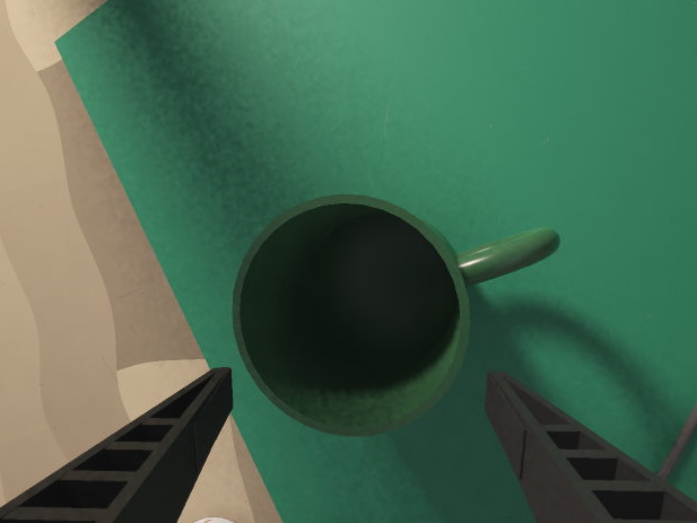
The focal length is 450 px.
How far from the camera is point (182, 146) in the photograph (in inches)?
9.66

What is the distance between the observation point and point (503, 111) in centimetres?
20.7

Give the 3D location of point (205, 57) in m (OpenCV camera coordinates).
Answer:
(-0.077, -0.109, 0.239)

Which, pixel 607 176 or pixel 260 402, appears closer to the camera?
pixel 607 176

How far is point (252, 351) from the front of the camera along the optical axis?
16.1 cm

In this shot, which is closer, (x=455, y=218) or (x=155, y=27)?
(x=455, y=218)

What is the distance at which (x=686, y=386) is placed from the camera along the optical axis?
196mm

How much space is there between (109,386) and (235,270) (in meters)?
0.110

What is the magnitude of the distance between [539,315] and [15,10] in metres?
0.341

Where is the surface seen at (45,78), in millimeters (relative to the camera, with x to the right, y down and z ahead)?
(-179, -108, 265)

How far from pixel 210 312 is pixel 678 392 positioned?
22.9cm

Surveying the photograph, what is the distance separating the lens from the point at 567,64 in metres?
0.199

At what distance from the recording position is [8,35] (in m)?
0.269

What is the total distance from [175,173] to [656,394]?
0.261 m

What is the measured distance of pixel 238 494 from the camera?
25.2 centimetres

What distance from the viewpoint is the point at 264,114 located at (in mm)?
233

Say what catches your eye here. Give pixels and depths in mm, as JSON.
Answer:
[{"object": "mug", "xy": [362, 311], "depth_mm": 223}]

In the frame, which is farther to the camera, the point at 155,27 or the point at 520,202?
the point at 155,27
